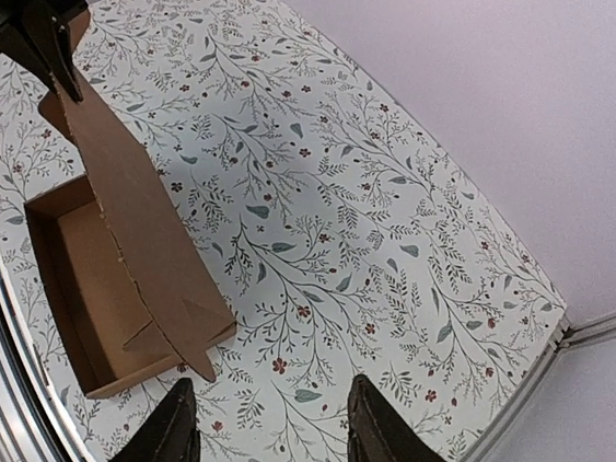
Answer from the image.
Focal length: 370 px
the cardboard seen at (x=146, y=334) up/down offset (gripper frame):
0.227 m down
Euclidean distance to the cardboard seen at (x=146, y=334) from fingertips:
0.363 m
